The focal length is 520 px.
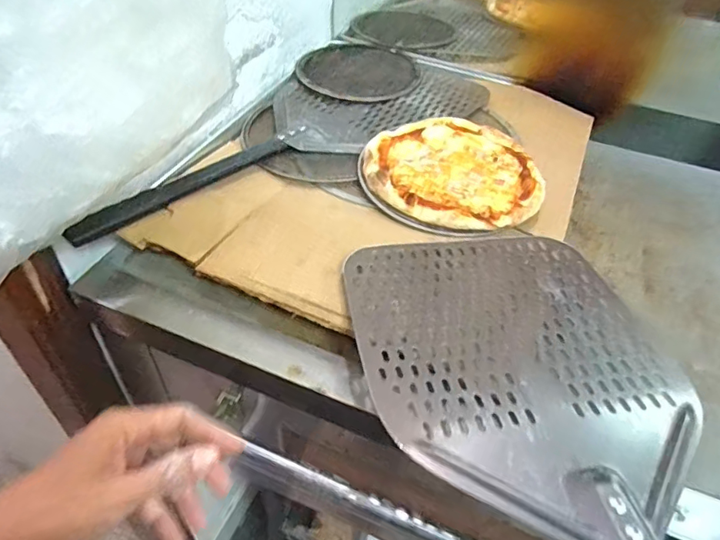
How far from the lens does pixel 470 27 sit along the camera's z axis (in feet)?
3.480

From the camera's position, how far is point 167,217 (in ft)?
2.018

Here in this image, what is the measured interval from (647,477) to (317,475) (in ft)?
1.003

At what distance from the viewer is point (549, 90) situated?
0.910 m

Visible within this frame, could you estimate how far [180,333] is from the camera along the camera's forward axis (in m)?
0.560

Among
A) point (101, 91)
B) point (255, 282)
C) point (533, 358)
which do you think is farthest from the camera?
point (255, 282)

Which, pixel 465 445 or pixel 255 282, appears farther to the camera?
pixel 255 282

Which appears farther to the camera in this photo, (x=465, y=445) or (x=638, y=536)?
(x=465, y=445)

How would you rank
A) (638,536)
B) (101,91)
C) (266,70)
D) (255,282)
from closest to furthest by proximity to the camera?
(638,536) < (101,91) < (255,282) < (266,70)

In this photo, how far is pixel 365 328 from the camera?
498 mm

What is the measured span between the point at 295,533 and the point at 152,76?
933 mm

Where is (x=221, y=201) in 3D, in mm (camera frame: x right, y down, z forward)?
(-175, -87, 657)

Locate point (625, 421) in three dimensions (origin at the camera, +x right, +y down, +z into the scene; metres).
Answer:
(0.219, 0.125, 0.431)

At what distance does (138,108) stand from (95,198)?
0.086 meters

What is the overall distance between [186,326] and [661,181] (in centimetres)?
71.8

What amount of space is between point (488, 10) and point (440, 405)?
1013mm

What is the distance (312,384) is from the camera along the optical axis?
0.519 m

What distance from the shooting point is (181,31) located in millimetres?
427

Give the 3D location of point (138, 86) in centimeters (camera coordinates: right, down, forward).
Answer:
(-17.9, -14.8, 42.1)

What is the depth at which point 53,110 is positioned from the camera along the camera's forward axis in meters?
0.384

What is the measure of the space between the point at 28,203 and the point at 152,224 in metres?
0.200

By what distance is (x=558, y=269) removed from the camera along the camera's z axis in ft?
1.946

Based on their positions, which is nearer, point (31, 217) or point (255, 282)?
point (31, 217)
